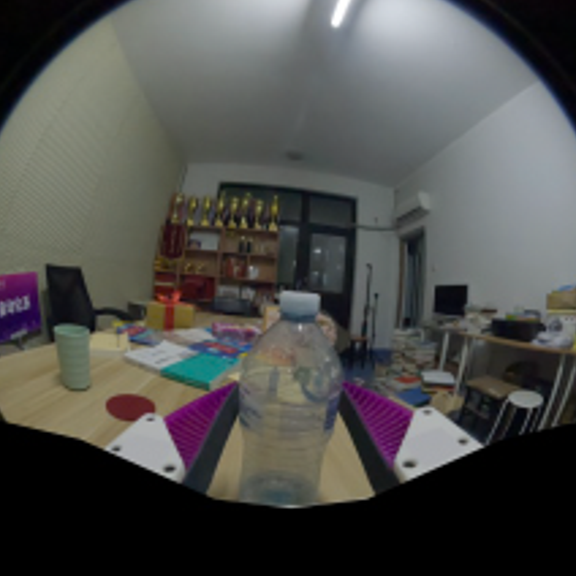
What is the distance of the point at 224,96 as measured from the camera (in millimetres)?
1888

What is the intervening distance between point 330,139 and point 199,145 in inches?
75.65

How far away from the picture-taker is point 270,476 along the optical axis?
0.114 metres

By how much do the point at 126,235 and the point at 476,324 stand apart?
3650 millimetres

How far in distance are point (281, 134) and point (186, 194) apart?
1872 mm

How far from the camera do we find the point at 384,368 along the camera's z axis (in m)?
2.401

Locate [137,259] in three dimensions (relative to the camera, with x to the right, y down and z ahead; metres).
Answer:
(-1.989, -0.384, 2.656)

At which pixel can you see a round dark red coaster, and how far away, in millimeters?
(129, 408), 278 millimeters

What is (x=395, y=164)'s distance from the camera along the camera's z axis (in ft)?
9.880

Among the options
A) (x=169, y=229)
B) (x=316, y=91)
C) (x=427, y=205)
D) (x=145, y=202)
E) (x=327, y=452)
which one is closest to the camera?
(x=327, y=452)

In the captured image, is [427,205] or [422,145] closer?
[422,145]

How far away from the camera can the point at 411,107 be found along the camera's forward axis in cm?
168.2

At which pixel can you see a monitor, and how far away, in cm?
(449, 300), 227.4 cm

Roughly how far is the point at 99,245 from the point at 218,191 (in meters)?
2.267

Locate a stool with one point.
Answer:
[523, 400]

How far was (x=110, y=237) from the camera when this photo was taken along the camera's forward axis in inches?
76.67

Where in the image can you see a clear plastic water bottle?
(289, 398)

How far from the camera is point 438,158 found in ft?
7.856

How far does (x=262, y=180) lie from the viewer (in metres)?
3.643

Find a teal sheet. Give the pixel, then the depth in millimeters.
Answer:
(194, 370), 484 millimeters

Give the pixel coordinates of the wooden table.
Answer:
(69, 403)

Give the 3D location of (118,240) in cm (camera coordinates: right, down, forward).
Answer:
(-191.6, -54.4, 212.3)

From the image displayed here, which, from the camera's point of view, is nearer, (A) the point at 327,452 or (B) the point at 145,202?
(A) the point at 327,452
